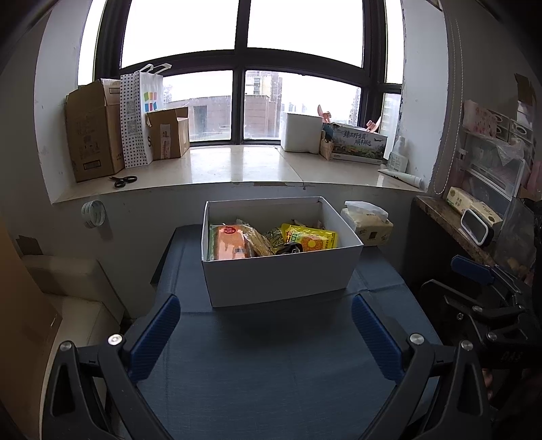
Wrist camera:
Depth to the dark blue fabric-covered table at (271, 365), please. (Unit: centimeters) 28.4
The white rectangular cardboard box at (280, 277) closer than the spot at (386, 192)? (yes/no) yes
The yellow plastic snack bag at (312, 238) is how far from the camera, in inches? 17.2
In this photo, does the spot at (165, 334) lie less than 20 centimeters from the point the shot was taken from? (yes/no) yes
